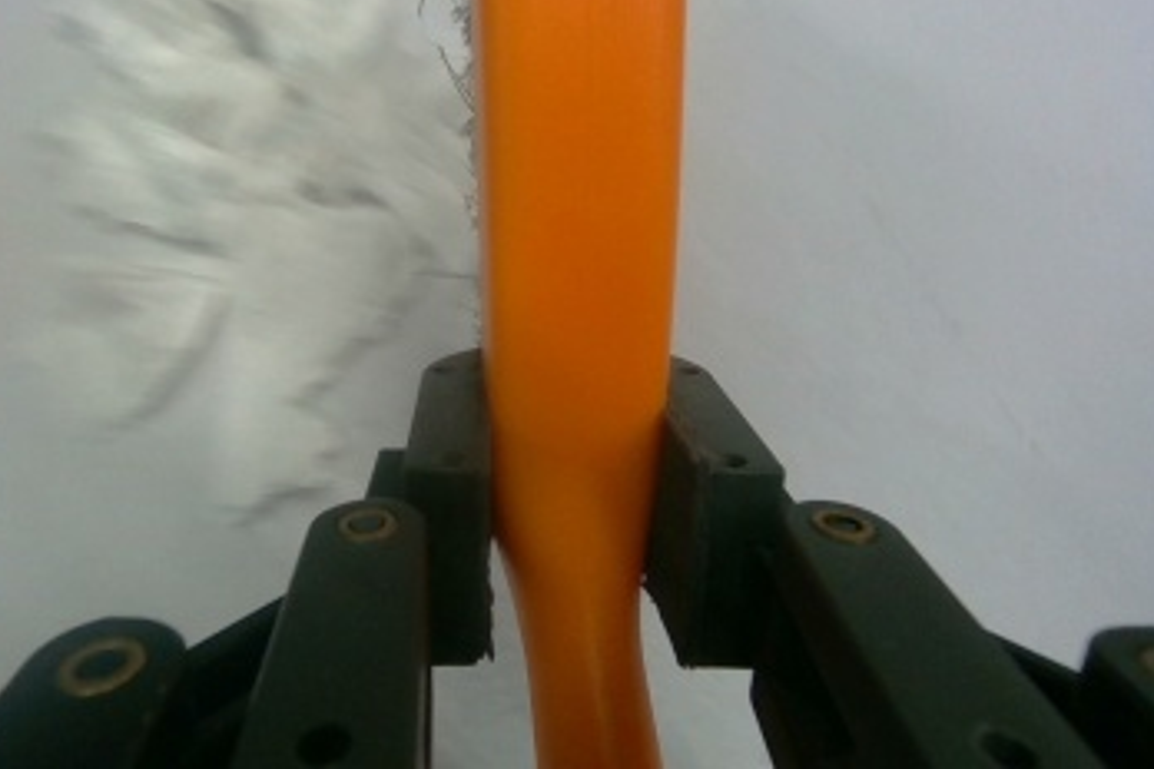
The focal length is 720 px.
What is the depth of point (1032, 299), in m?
0.191
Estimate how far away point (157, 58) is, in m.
0.224
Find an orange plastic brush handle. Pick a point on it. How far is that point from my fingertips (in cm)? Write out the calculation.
Where the fingertips would meet: at (553, 412), depth ≈ 11.2 cm
Orange plastic brush handle: at (578, 38), depth ≈ 7.5 cm
Forward = object depth - fingertip depth = 7.5 - 11.2 = -3.7 cm
Right of the fingertips ≈ 0.0 cm
Down from the fingertips ≈ -4.1 cm
Distance = √(forward² + right² + down²) = √((-3.7)² + 0.0² + (-4.1)²) = 5.5 cm
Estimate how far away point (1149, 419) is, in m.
0.182
